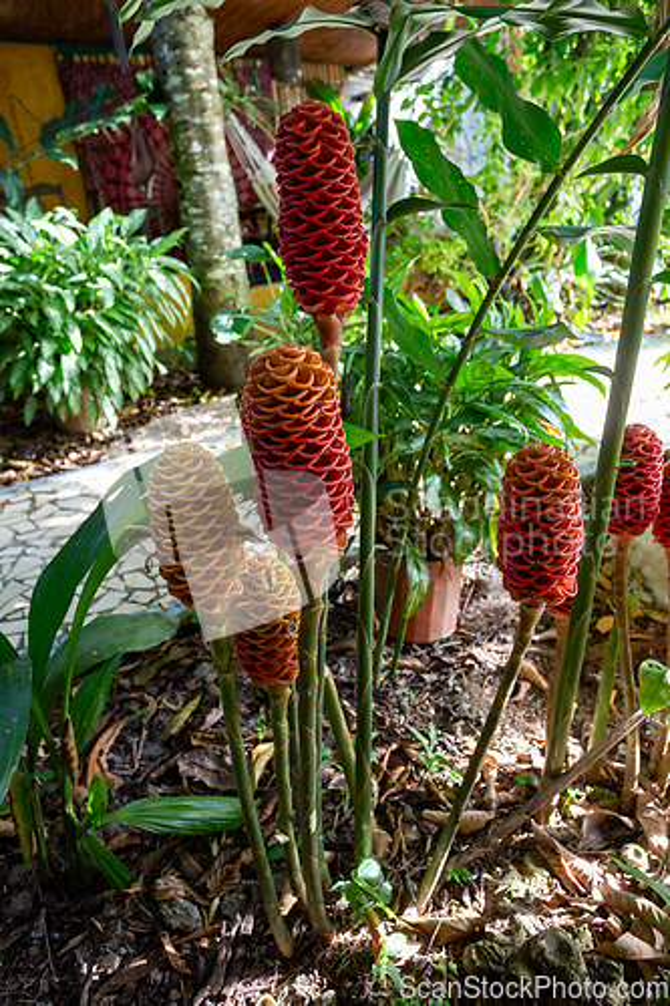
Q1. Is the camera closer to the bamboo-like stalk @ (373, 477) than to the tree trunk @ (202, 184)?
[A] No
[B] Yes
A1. [B]

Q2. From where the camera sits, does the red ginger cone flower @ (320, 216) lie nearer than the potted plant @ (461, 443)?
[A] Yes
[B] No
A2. [A]

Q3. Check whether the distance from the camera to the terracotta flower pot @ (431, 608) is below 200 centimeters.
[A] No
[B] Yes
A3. [B]

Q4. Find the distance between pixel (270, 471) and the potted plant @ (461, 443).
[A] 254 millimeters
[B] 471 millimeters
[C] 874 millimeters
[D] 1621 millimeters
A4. [C]

